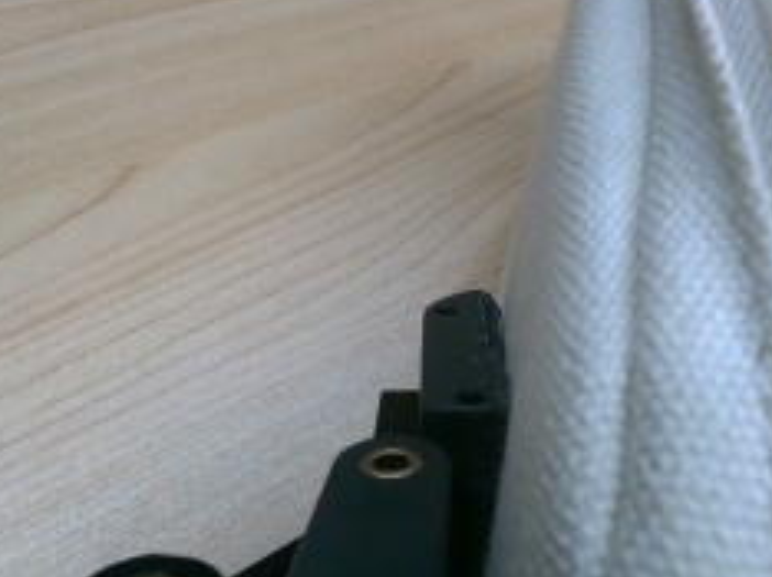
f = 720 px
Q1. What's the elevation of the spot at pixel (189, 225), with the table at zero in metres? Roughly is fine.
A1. Approx. 0.00 meters

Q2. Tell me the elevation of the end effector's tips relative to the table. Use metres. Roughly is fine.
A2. Approx. 0.05 meters

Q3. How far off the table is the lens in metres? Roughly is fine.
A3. Approx. 0.13 meters

